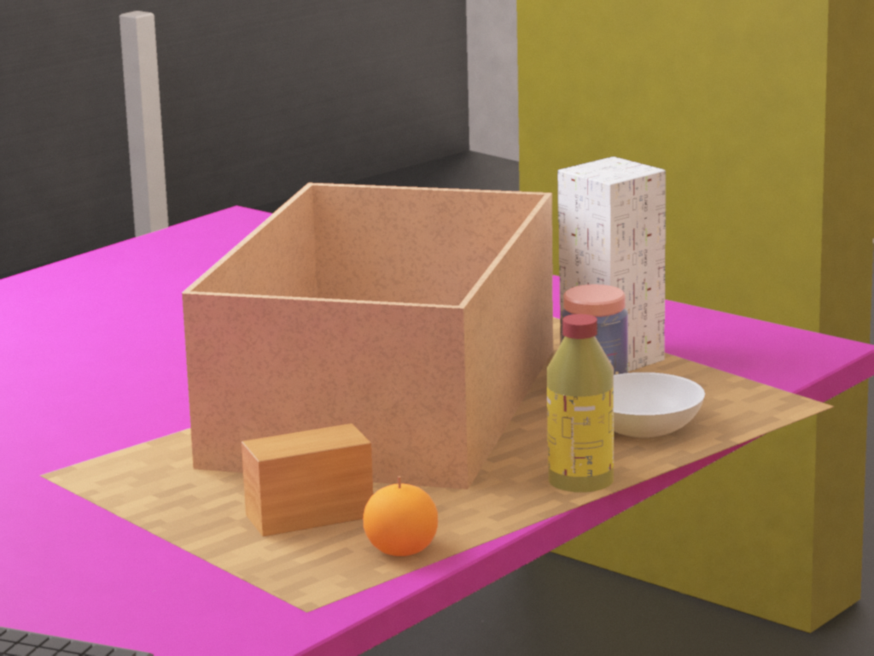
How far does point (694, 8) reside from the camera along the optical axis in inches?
131.27

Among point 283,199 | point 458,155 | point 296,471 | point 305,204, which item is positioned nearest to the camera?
point 296,471

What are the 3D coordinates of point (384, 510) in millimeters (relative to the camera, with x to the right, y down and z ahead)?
(-43, 150, 1861)

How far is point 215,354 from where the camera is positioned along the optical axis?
2.039 metres

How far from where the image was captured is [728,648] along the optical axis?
136.37 inches

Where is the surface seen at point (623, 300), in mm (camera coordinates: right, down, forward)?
(181, -27, 2197)

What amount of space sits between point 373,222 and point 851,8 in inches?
45.07

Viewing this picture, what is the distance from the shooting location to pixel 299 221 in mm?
2333

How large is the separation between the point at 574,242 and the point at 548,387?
12.45 inches

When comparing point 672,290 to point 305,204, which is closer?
point 305,204

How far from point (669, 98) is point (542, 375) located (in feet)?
3.945

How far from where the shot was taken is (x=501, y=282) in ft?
6.910

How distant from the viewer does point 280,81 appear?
589.1 centimetres

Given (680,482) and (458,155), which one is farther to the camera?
(458,155)

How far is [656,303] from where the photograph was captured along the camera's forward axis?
2301 mm

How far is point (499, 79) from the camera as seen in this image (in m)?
6.273

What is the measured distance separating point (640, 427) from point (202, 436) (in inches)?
15.88

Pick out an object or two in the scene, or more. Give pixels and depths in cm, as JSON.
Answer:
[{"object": "block", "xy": [306, 479], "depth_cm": 193.2}, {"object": "bottle", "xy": [580, 410], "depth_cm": 198.1}]
